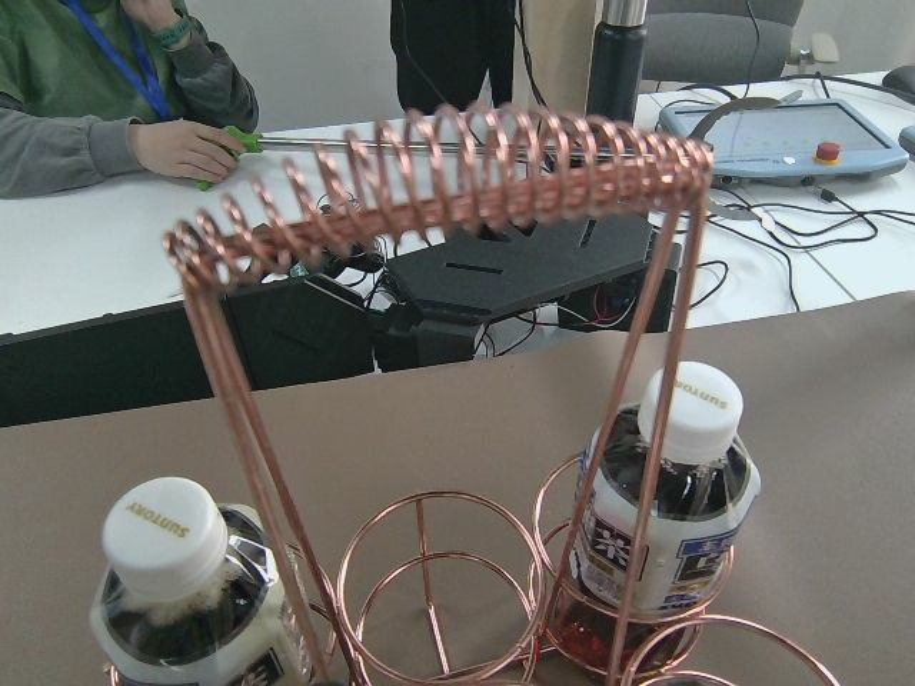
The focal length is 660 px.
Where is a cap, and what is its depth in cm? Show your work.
Location: (163, 532)
Endpoints: (139, 486), (192, 593)
Size in the image = sqrt((192 - 139)^2 + (593 - 486)^2) = 119 px
Physical size: about 3.4 cm
Depth = focal length * physical size / size in the image = 660 * 3.4 / 119 = 18.9 cm
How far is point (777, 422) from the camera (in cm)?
48.2
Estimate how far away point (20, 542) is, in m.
0.42
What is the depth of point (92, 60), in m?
1.10
